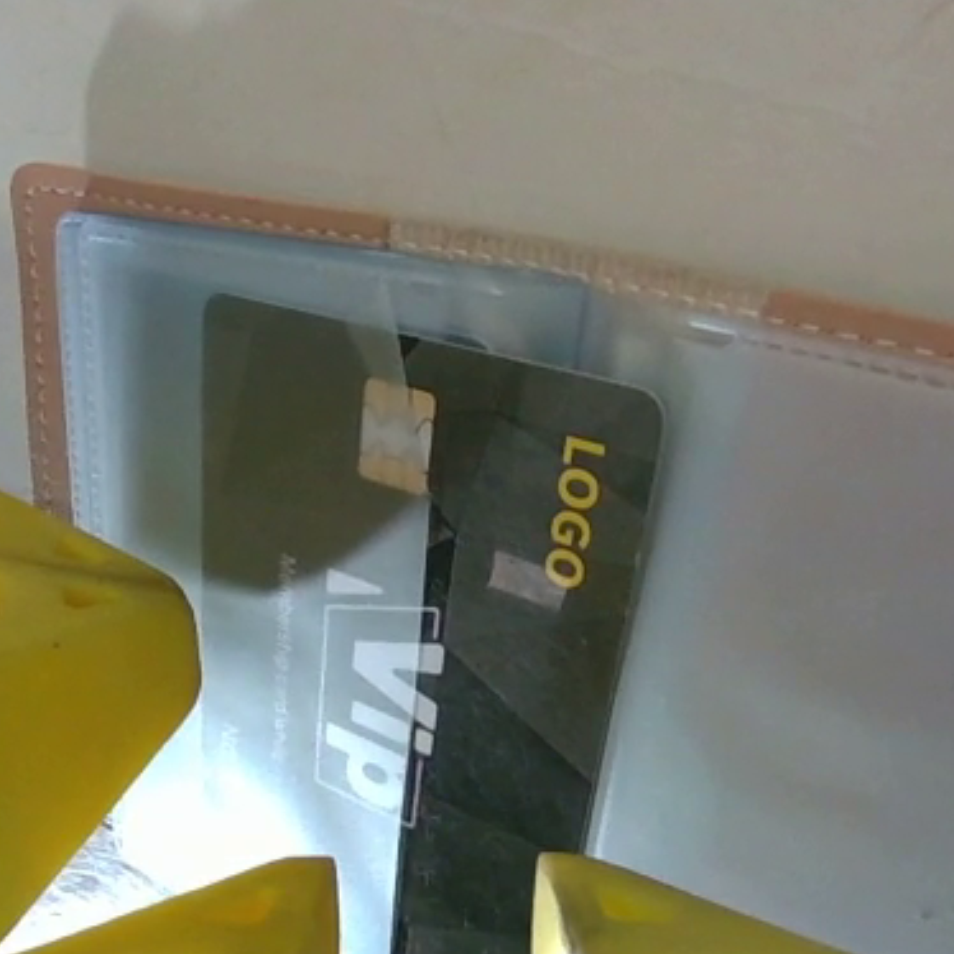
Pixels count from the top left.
How far am I from the dark credit card, measured at the fingertips?
Options: 45 mm | 18 mm | 29 mm | 11 mm
Answer: 45 mm
How far am I from the card holder @ (929, 720), measured at the fingertips?
Options: 28 mm | 85 mm | 49 mm
Answer: 49 mm
